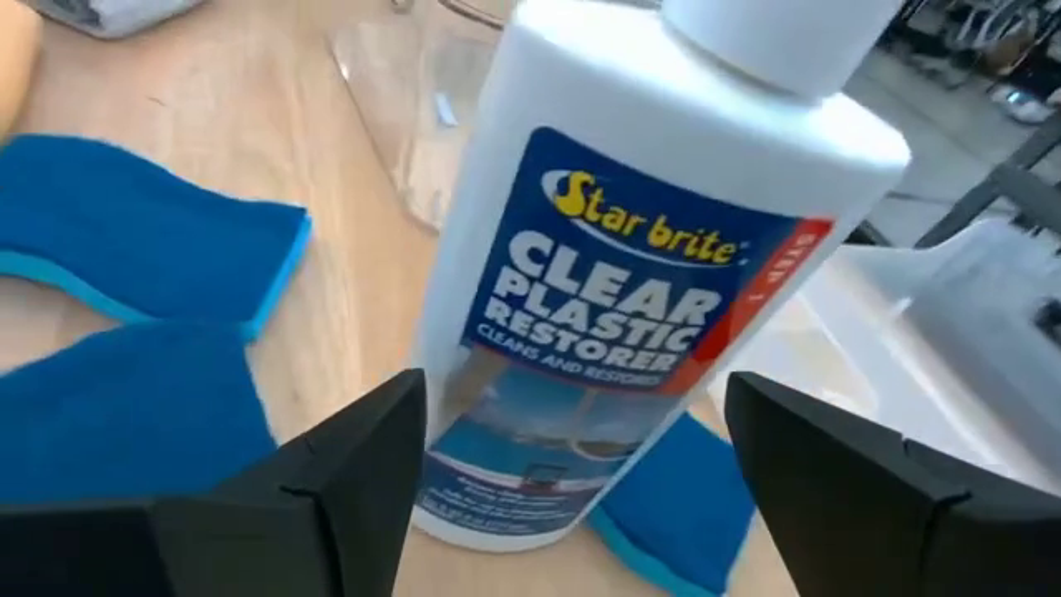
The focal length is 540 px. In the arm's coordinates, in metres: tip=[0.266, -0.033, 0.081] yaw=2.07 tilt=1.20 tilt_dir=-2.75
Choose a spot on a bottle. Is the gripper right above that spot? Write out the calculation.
Bottle: pixel (639, 315)
Where the gripper would land: (584, 391)
Offset right in the image ≈ 0.003 m
Offset up in the image ≈ 0.002 m
Image right, in the arm's axes = (cos(yaw), sin(yaw)) = (cos(2.07), sin(2.07)) = (-0.479, 0.878)
Image up, in the arm's axes = (-sin(yaw), cos(yaw)) = (-0.878, -0.479)
Move = offset right · image right + offset up · image up = 0.003 · (-0.479, 0.878) + 0.002 · (-0.878, -0.479) = (-0.003, 0.002) m
New position = tip + move = (0.266, -0.033) + (-0.003, 0.002) = (0.263, -0.031) m
Distance to move = √((-0.003)² + 0.002²) = 0.004 m
Lined up (within 0.02 m)? 0.004 < 0.02, so yes
